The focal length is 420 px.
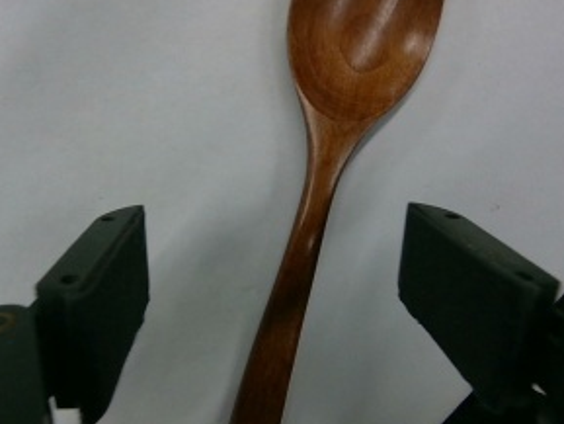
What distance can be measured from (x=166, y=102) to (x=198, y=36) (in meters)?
0.022

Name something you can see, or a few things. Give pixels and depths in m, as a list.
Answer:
- wooden spoon [336, 133]: 0.126 m

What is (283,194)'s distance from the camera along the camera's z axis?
13.2 centimetres

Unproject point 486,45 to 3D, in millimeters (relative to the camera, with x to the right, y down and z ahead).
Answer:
(62, -51, 134)

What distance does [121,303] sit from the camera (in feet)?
0.248

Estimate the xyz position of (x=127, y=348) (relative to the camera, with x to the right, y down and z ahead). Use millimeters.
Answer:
(-30, 26, 79)

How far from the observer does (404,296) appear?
9.9 centimetres

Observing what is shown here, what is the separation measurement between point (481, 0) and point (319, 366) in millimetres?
123

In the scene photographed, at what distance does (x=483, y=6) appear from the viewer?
0.438ft

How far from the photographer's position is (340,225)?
0.440ft

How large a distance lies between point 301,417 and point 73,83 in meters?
0.127

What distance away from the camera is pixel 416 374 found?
13.9cm

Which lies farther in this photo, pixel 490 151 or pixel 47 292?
pixel 490 151

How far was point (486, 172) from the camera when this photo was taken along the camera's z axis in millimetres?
137

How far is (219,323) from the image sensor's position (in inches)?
5.20

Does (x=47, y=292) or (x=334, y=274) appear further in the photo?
(x=334, y=274)
